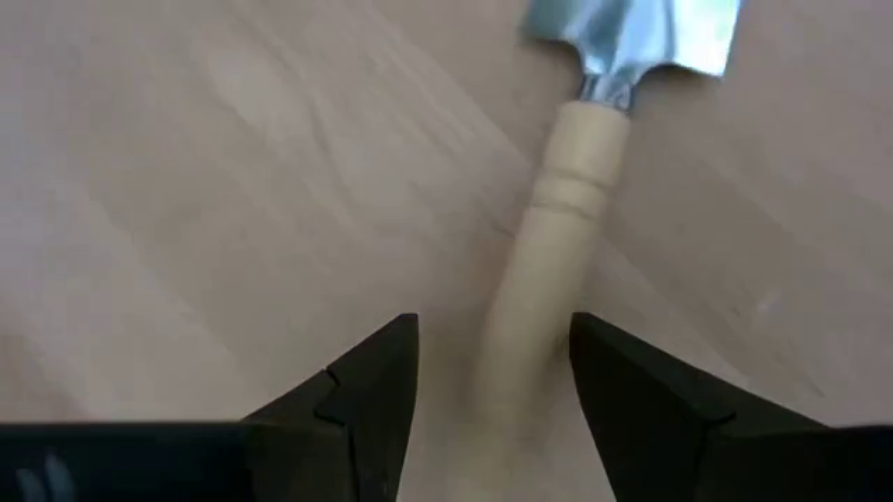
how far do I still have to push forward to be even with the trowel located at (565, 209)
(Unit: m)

0.010 m

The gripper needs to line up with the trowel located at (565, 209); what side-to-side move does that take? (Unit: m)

Right: 0.018 m

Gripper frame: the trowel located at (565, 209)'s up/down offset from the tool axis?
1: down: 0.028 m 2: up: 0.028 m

2

